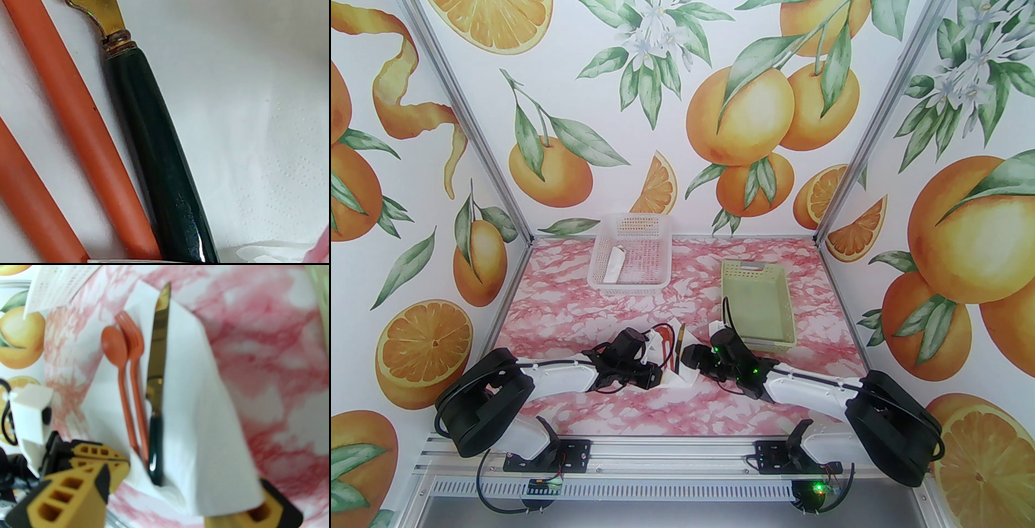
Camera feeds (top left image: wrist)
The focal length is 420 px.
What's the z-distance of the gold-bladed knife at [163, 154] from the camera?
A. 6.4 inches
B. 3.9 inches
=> B.
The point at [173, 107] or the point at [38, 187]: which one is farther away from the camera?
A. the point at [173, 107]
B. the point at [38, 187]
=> A.
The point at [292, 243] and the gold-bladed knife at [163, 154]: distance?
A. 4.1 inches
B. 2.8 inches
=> B.
